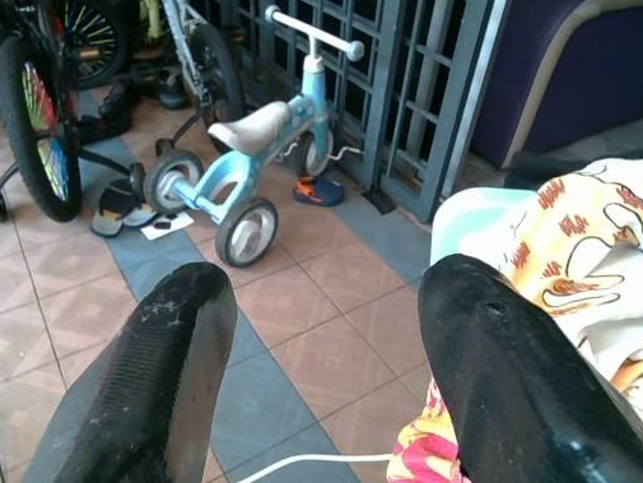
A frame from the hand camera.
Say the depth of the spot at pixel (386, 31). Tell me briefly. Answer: 122.1 cm.
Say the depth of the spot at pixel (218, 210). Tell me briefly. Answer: 123.4 cm.
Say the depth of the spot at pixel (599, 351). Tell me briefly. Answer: 22.7 cm.
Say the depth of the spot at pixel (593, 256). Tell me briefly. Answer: 25.4 cm.
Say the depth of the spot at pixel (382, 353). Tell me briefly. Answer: 107.3 cm.
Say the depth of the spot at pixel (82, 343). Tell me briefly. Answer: 105.3 cm.
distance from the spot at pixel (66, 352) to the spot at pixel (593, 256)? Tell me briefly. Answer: 104.9 cm or so.
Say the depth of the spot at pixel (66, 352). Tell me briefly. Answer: The camera is 103.7 cm from the spot at pixel (66, 352).
